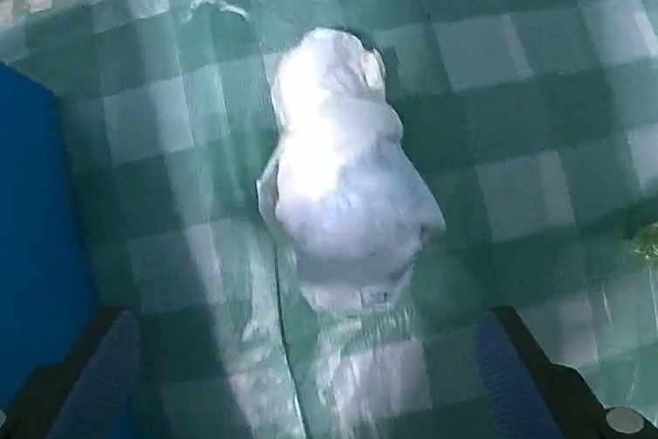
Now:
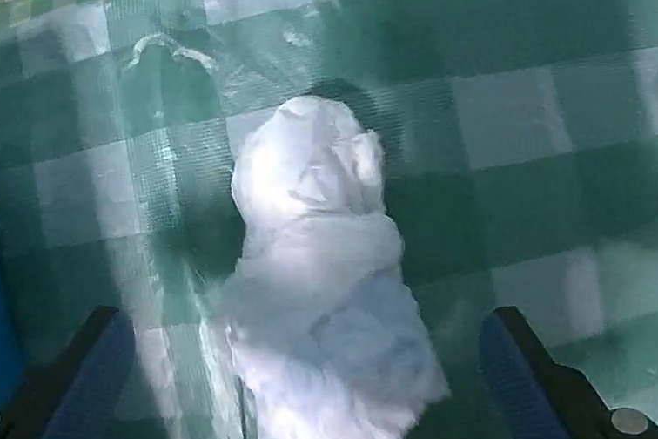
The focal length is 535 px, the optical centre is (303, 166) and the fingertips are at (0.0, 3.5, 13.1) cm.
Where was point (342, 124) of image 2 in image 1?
[354, 48]
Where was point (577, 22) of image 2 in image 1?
out of view
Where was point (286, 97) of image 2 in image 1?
[311, 31]
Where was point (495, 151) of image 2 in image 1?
[471, 75]
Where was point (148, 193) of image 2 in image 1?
[201, 114]
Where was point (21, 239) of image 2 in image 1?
[89, 161]
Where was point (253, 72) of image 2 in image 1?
[284, 22]
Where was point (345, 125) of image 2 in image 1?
[356, 49]
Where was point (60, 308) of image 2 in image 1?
[121, 214]
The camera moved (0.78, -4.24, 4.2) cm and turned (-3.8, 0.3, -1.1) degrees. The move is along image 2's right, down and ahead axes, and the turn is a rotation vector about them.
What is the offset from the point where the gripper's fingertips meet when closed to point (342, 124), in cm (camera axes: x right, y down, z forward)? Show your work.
Same point in image 1: (354, 48)
Lens distortion: small
Corrected for the turn = (354, 48) rotated by (3.8, -0.3, 1.1) degrees = (355, 11)
Shift in y = 11 - 124 = -113 px
Pixels from centre = 11 - 166 = -155 px
Depth = (focal length * move down - pixels from centre * move ahead) / shift = (535 * (-4.24) - (-155) * 4.2) / (-113) = (-2268.4 - (-651)) / (-113) = -1617.4 / (-113) = 14.3 cm
Right of the camera = (x - centre x) * depth / focal length = (342 - 303) * 14.3 / 535 = 1.0 cm
Down from the camera = (y - centre y) * depth / focal length = (124 - 166) * 14.3 / 535 = -1.1 cm
From the fingertips = (right, down, depth) - fingertips = (1.0, -1.1, 14.3) - (0.0, 3.5, 13.1) = (1.0, -4.6, 1.2) cm
Between the fingers? no
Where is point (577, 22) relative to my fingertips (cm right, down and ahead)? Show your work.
Same point in image 1: out of view, so can't triangulate
Depth ≈ 15.5 cm
Right of the camera ≈ 9.0 cm
Down from the camera ≈ -4.8 cm
From the fingertips = (right, down, depth) - fingertips = (9.0, -4.8, 15.5) - (0.0, 3.5, 13.1) = (9.0, -8.3, 2.4) cm
Between the fingers? no
